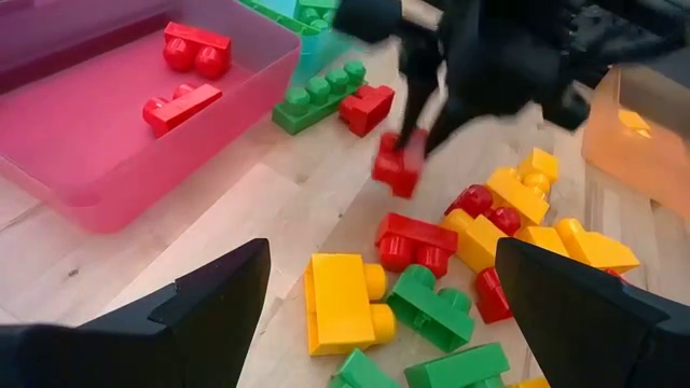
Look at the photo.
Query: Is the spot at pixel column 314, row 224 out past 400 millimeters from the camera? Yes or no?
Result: No.
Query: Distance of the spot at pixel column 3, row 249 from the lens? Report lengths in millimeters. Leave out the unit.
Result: 234
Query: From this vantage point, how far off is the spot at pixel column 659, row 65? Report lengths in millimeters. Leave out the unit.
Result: 603
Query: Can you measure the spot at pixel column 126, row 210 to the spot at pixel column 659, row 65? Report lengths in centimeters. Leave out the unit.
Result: 82
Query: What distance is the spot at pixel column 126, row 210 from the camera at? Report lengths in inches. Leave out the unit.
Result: 10
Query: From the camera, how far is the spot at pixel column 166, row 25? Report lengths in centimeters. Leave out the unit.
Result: 40
